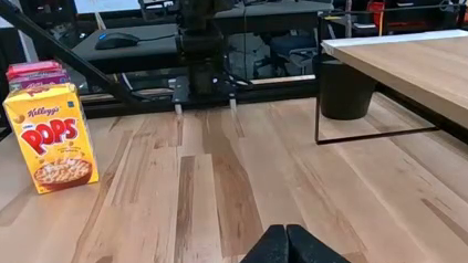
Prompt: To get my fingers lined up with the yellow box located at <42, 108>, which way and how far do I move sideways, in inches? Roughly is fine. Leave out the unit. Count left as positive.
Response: +10

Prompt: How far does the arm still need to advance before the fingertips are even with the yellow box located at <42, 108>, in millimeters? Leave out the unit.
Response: 312

